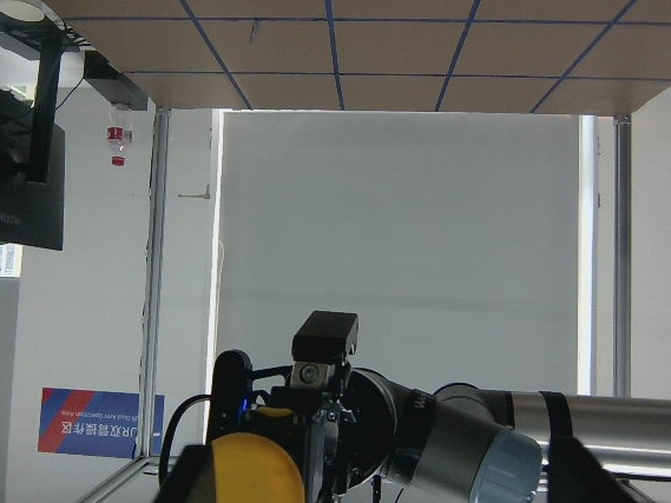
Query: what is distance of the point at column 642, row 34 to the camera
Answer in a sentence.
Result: It's about 96.4 centimeters away.
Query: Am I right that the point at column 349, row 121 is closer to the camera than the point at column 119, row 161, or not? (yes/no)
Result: No.
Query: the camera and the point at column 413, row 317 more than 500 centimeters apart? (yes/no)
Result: No.
